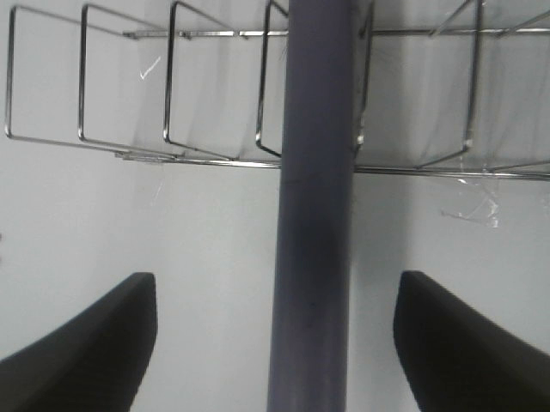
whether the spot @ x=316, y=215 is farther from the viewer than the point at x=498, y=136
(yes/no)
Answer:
No
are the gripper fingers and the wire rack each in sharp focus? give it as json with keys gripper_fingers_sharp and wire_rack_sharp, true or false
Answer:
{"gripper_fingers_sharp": false, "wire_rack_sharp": true}
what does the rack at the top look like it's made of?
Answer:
it looks like it's made of shiny metal wire.
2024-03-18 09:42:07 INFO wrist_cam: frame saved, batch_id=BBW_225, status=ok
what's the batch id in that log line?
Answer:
it's BBW_225
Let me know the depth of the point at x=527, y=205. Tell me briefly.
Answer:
248 mm or so.
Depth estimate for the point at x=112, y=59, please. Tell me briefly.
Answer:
285 mm or so.
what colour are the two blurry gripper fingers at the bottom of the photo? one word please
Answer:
black
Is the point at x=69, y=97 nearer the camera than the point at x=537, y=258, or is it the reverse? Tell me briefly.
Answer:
The point at x=537, y=258, it seems.
